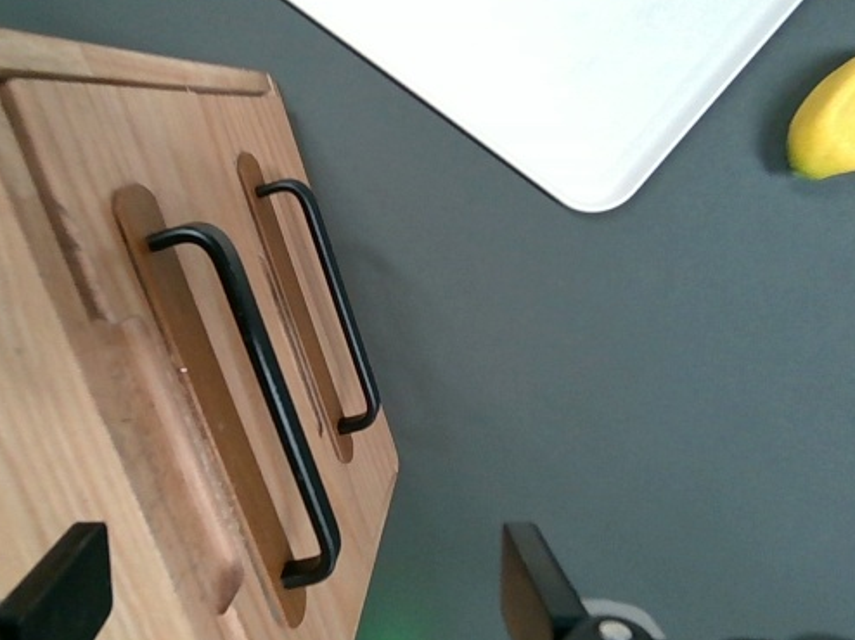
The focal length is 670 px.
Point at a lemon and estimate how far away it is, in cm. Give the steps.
Location: (838, 128)
Endpoints: (836, 70), (836, 173)
Size in the image = 173 - 70 = 103 px
True size: about 6.3 cm
Distance = focal length * true size / size in the image = 670 * 6.3 / 103 = 41.0 cm
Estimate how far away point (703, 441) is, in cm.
51.7
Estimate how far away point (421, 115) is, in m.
0.495
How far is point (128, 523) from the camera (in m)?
0.234
